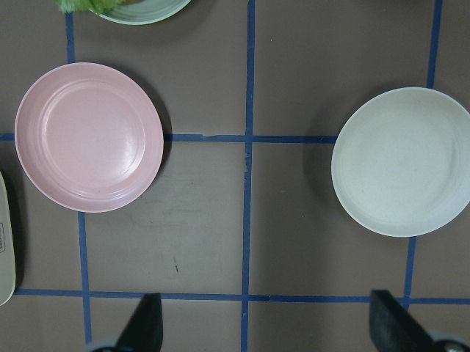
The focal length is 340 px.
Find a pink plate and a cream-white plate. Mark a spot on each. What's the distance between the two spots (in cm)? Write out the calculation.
Pink plate: pixel (89, 135), depth ≈ 48.5 cm
Cream-white plate: pixel (400, 160), depth ≈ 47.7 cm
Gap in the image plane ≈ 43.8 cm
Depth gap = 48.5 - 47.7 = 0.8 cm
Distance = √(gap in the image plane² + depth gap²) = √(43.8² + 0.8²) = 43.8 cm
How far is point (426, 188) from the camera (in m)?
0.48
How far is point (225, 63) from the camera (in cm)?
46.2
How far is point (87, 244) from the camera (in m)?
0.52
